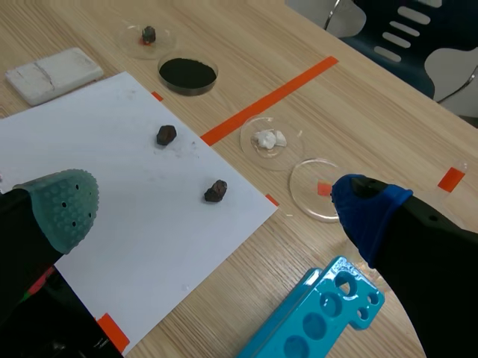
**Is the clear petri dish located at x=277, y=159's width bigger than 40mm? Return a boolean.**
true

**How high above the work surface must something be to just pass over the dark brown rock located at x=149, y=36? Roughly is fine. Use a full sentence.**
Measured up from the work surface, the highest point of the dark brown rock located at x=149, y=36 is at 20mm.

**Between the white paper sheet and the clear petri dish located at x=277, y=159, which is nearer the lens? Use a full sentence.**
Of the clear petri dish located at x=277, y=159 and the white paper sheet, the one in front from the camera's view is the white paper sheet.

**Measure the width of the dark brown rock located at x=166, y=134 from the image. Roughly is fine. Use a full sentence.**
A grasp on the dark brown rock located at x=166, y=134 requires a jaw opening of about 23mm.

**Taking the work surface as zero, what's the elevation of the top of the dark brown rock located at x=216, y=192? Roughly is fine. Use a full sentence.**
The top of the dark brown rock located at x=216, y=192 is 20mm above the work surface.

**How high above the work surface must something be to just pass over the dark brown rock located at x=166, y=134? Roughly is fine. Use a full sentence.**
The top of the dark brown rock located at x=166, y=134 is 16mm above the work surface.

